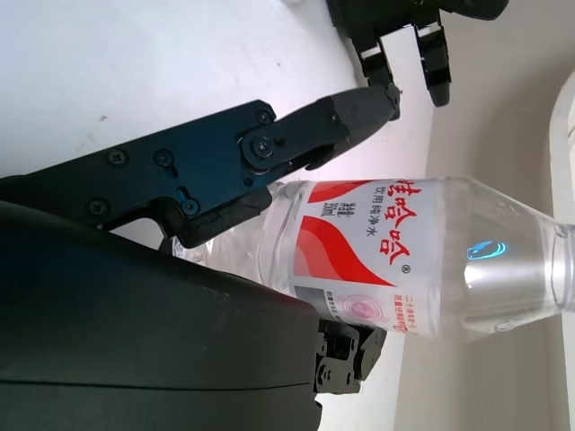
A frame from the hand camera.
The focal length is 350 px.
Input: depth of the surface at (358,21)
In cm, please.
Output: About 31.0 cm from the camera.
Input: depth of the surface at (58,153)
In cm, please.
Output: About 12.8 cm from the camera.
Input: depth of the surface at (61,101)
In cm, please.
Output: About 12.7 cm from the camera.
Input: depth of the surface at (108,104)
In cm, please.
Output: About 14.2 cm from the camera.
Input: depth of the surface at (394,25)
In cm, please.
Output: About 30.6 cm from the camera.
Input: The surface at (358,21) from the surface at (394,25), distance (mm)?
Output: Somewhere around 32 mm.
